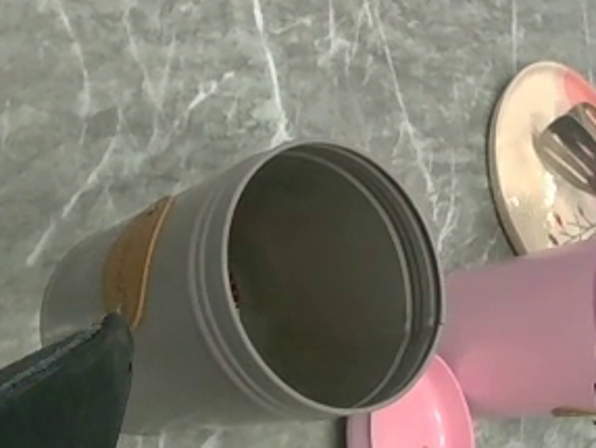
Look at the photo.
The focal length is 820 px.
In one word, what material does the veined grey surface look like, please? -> Marble
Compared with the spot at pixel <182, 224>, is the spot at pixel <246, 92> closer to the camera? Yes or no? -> no
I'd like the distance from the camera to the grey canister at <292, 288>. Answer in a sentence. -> Measured from the camera, the grey canister at <292, 288> is 412 millimetres away.
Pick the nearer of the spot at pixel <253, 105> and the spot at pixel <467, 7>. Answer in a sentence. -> Depth-wise, of the spot at pixel <253, 105> and the spot at pixel <467, 7>, the nearer is the spot at pixel <253, 105>.
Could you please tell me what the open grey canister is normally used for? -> It is normally used for storing things, such as dry food.
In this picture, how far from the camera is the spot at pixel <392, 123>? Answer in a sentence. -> The spot at pixel <392, 123> lies at roughly 565 millimetres from the camera.
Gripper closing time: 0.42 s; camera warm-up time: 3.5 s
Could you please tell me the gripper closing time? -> The gripper closing time is 0.42 s.
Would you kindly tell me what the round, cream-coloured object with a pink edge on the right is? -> It is a plate with a metal utensil resting on it.
